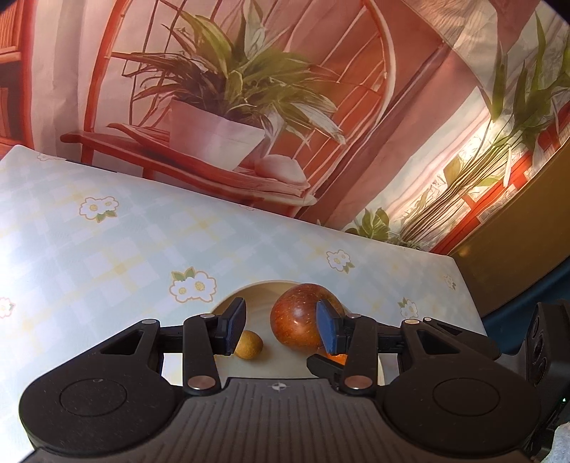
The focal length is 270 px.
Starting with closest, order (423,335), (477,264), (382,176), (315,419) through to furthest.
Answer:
1. (315,419)
2. (423,335)
3. (382,176)
4. (477,264)

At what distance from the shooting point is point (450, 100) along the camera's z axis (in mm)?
318

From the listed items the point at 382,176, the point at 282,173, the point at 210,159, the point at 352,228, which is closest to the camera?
the point at 210,159

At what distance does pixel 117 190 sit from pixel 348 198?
1.306ft

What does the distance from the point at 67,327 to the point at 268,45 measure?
360 millimetres

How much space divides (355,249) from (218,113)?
10.97 inches

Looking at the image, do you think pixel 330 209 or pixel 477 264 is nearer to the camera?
pixel 330 209

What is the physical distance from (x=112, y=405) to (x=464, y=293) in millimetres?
639

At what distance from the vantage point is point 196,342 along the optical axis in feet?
0.272

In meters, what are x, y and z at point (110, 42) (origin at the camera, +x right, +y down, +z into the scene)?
(-0.214, -0.253, 0.213)

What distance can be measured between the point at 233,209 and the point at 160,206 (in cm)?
9.6

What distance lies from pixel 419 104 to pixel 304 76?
0.187 metres

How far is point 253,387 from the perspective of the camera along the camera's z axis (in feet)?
0.198

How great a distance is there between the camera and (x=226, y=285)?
260 mm

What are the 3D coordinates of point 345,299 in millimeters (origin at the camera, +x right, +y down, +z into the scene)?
(81, 72, 321)

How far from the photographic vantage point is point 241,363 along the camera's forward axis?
0.212m

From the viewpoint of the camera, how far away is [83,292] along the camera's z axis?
0.608 ft

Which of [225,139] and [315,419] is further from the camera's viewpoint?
[225,139]

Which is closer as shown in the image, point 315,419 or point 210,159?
point 315,419

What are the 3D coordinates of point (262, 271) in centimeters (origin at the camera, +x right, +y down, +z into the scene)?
(-1.9, 3.2, 29.1)

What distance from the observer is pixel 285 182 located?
43.3cm

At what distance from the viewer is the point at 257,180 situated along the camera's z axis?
41.9cm

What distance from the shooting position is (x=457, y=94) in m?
0.307
